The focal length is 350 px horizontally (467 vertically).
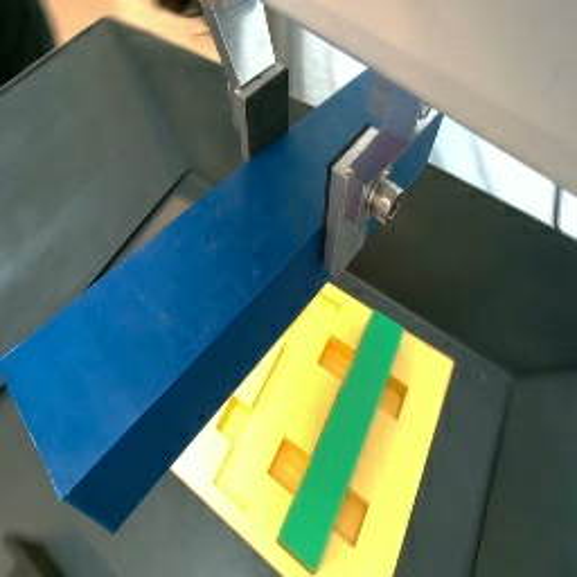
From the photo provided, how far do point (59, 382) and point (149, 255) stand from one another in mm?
42

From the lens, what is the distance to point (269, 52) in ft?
0.485

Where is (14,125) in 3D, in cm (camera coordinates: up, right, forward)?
(16.0, -34.9, 45.5)

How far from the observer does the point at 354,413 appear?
1.110ft

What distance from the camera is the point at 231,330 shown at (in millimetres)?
113

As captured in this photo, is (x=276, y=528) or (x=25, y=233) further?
(x=25, y=233)

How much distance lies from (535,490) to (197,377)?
0.385 m

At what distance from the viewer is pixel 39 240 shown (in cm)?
46.4

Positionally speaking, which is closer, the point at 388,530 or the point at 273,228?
the point at 273,228

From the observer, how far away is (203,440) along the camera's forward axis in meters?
0.355

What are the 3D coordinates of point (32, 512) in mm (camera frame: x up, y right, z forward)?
(-182, -270, 377)

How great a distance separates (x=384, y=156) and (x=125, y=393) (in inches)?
3.97

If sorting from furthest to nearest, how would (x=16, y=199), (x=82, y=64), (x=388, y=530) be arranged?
(x=82, y=64) > (x=16, y=199) > (x=388, y=530)

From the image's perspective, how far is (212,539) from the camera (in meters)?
0.365

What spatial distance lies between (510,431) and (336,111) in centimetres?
36.9

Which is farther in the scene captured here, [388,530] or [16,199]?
[16,199]

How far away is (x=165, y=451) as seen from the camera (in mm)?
112

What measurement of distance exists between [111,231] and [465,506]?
20.83 inches

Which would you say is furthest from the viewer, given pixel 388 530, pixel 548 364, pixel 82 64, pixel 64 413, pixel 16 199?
pixel 82 64

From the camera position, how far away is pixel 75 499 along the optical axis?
0.291 ft

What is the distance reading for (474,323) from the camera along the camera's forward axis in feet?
1.419

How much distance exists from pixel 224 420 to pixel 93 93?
40.8 cm

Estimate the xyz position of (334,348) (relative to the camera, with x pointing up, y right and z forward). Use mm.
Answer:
(-54, 62, 418)
